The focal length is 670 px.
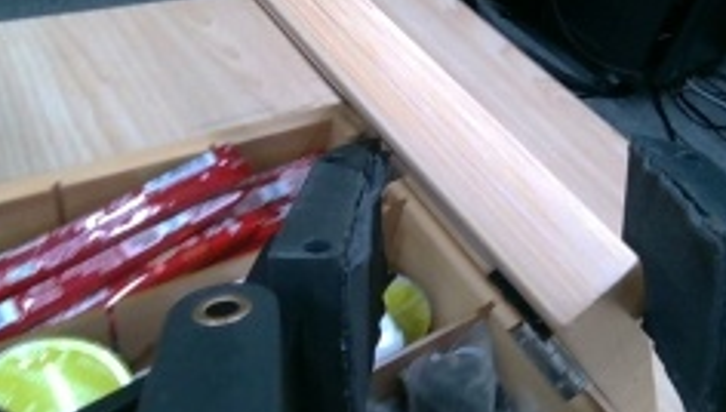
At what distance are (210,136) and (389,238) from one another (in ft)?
0.335

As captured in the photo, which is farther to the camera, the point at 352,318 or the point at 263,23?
the point at 263,23

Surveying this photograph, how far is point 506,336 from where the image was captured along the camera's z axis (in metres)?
0.293

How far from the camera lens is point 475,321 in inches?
11.53

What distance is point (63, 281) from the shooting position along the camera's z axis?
0.958ft

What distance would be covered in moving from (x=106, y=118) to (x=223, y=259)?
192 mm

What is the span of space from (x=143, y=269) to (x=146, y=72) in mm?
228

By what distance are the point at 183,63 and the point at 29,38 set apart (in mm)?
103

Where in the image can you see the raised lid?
[413,127]

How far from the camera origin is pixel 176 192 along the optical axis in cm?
31.8

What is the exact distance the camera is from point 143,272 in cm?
29.4

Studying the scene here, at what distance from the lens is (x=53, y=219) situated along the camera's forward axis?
31.4 cm

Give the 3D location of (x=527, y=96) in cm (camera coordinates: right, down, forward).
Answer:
(13.8, -9.1, 54.4)

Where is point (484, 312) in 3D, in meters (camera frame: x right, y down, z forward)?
(0.054, 0.046, 0.295)

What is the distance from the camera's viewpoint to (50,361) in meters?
0.255

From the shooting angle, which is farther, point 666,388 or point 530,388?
point 666,388

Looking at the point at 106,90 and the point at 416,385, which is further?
the point at 106,90

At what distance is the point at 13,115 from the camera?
0.433 meters
